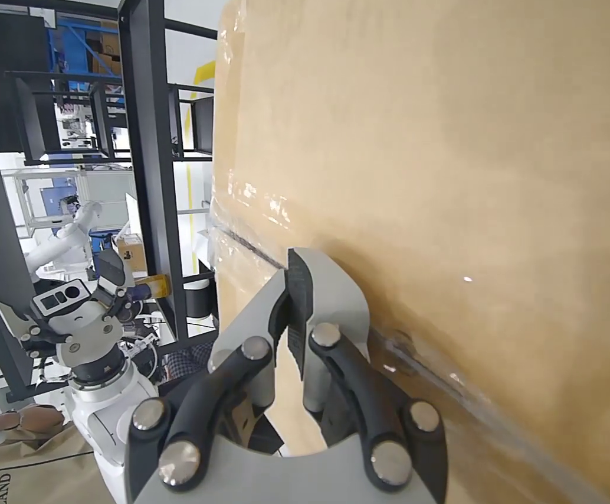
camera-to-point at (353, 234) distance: 12 cm
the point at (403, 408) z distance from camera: 7 cm
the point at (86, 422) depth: 34 cm
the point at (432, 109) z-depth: 8 cm
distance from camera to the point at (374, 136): 10 cm
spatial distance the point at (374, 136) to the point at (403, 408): 8 cm
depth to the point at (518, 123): 7 cm
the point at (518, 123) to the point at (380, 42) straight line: 5 cm
